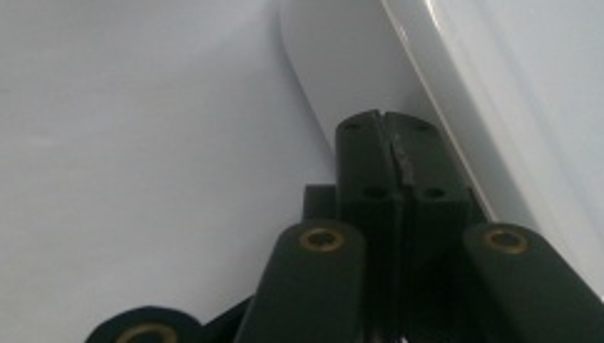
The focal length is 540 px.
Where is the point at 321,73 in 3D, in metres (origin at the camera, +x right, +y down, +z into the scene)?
(0.005, -0.024, 0.130)

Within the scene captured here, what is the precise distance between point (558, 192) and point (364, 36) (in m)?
0.047

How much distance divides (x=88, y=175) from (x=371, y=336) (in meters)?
0.074

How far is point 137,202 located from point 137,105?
0.076 feet

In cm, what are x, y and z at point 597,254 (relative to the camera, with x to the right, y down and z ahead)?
(5.6, 1.6, 9.7)

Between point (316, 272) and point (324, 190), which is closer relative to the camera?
point (316, 272)

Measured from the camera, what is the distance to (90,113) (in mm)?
127

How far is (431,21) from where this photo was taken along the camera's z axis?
3.68 inches

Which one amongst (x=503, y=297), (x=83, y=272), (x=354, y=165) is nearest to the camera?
(x=503, y=297)

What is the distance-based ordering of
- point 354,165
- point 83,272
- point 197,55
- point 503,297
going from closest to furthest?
1. point 503,297
2. point 354,165
3. point 83,272
4. point 197,55

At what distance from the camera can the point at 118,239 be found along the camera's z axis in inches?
4.81

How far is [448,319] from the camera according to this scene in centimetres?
8.4

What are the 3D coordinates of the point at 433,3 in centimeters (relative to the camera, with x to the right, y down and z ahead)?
(2.3, -3.0, 9.4)

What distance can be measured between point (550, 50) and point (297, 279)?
0.243 feet

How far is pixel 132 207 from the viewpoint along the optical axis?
125 millimetres

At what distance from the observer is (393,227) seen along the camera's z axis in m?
0.083

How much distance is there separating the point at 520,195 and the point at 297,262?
0.045m

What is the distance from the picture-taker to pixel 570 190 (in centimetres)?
9.8

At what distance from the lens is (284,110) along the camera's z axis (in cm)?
14.3

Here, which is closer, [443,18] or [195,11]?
[443,18]

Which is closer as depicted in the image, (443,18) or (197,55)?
(443,18)

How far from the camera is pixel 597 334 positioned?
5.8 cm
